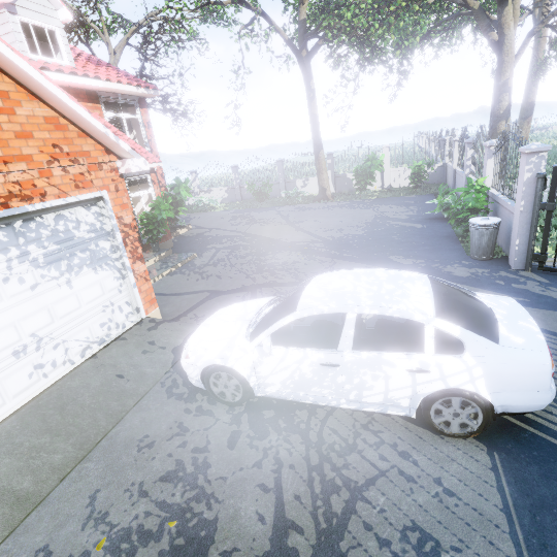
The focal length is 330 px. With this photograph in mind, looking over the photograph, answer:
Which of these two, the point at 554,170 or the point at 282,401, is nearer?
the point at 282,401

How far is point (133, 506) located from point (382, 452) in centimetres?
263

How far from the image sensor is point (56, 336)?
5184 millimetres

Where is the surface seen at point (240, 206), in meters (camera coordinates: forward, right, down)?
(21.08, -2.39, -4.60)

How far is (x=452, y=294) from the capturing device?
14.5ft

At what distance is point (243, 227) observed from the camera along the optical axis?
15.4 m

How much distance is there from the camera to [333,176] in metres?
20.5

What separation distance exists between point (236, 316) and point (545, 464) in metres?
3.86

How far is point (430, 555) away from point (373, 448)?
41.3 inches

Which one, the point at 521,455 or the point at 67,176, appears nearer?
the point at 521,455

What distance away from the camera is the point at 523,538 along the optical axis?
2.66 metres

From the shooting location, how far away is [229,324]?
4769 millimetres

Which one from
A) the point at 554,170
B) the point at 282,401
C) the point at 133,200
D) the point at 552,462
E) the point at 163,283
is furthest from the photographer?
the point at 133,200

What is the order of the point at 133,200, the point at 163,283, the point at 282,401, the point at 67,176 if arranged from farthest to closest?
the point at 133,200 > the point at 163,283 > the point at 67,176 > the point at 282,401

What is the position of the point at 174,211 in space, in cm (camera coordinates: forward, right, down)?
(1487, -465, -301)

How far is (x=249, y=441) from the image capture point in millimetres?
3941

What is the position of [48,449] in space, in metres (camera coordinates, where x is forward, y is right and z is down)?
(4.10, -2.80, 2.08)

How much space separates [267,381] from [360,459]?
1.35m

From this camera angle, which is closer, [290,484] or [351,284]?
[290,484]

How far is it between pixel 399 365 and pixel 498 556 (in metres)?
1.60

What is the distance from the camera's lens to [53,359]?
514cm

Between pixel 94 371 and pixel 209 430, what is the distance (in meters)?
2.37

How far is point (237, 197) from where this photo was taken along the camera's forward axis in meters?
23.1
